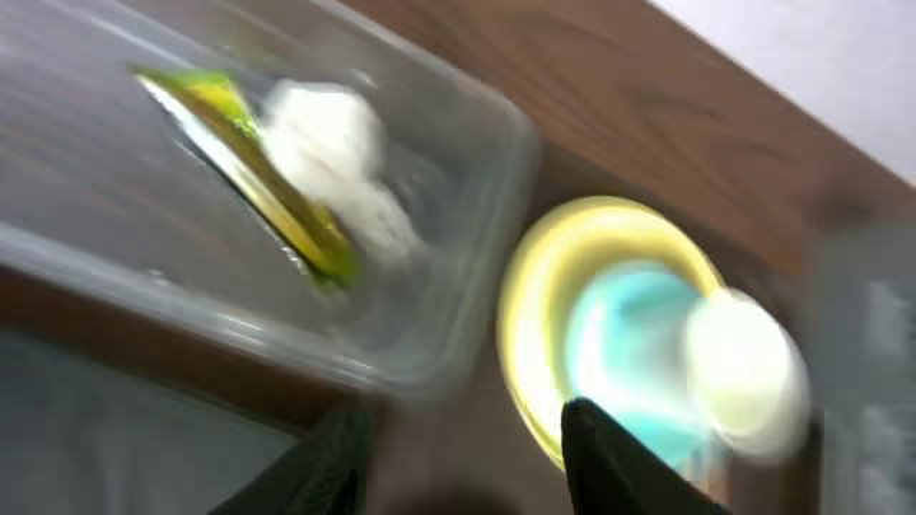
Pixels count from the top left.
Fingertips to the yellow plate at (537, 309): how far?
Options: 40.6 cm | 150.0 cm | 21.1 cm | 78.0 cm
Answer: 21.1 cm
Please estimate how far the white cup lies ahead of the gripper tips along its pointing axis.
Options: 1.9 cm | 6.6 cm | 12.3 cm | 3.5 cm
Answer: 12.3 cm
How far are the pincers' tips from the white tissue wad?
Options: 17.8 cm | 31.7 cm | 56.3 cm
Answer: 17.8 cm
What about the yellow-green wrapper, within 9 cm of the jaw tips?
Options: Yes | No
Answer: No
How far must the arm move sideways so the gripper is aligned with the light blue bowl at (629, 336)?
Options: right by 10.5 cm | left by 10.5 cm
Answer: right by 10.5 cm
Tell me how far into the scene the light blue bowl sits, measured from the camera.
Options: 49.4 cm | 29.1 cm
Answer: 29.1 cm
Give the lateral move that would center the gripper on the white cup.
Options: left by 14.7 cm | right by 14.7 cm
Answer: right by 14.7 cm
